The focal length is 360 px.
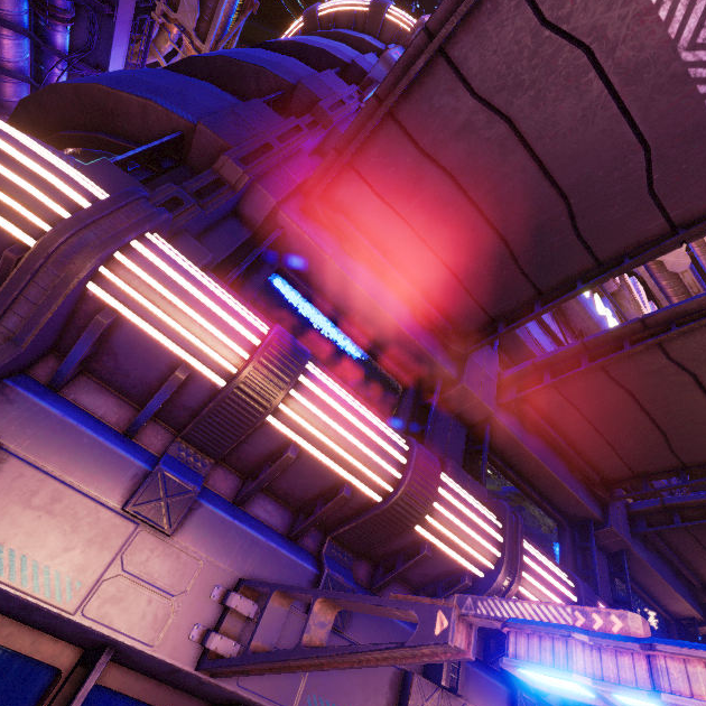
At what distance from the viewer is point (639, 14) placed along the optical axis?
3421 mm

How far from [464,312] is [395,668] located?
4.95 meters

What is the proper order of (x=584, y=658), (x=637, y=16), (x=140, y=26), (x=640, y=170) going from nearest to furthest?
(x=584, y=658) → (x=637, y=16) → (x=640, y=170) → (x=140, y=26)

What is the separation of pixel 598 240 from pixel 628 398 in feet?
10.6

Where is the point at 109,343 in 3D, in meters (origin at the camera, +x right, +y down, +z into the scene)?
(-1.96, -0.08, 2.89)

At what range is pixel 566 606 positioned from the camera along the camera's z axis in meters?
1.22

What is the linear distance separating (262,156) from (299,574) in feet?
16.7

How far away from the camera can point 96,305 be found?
107 inches

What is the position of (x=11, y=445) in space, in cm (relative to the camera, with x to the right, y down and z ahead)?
(-237, 64, 249)

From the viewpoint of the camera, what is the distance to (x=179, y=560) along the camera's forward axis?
2842mm

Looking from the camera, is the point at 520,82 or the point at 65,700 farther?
the point at 520,82

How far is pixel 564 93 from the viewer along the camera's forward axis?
13.1 feet

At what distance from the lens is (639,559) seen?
8248 millimetres

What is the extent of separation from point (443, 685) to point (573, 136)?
611cm

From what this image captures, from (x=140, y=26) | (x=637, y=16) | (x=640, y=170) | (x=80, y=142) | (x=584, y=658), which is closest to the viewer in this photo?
(x=584, y=658)

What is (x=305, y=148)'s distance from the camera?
6.19 meters

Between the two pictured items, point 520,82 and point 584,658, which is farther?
point 520,82

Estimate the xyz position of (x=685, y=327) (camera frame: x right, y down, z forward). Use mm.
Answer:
(4695, -355, 5067)

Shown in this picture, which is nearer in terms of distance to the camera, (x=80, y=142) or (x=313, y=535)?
(x=313, y=535)

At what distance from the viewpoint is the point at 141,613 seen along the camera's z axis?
102 inches

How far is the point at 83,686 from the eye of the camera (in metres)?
2.37

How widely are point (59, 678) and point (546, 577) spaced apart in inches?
188

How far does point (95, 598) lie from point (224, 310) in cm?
223
